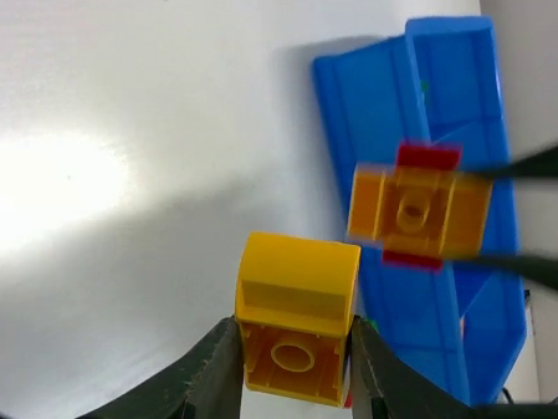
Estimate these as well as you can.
Would the yellow lego near (296, 282) go between two walls 2 centimeters apart?
Answer:
no
What's the range from the camera to the yellow lego near (296, 282)? Measure in cm.
Answer:
about 13.1 centimeters
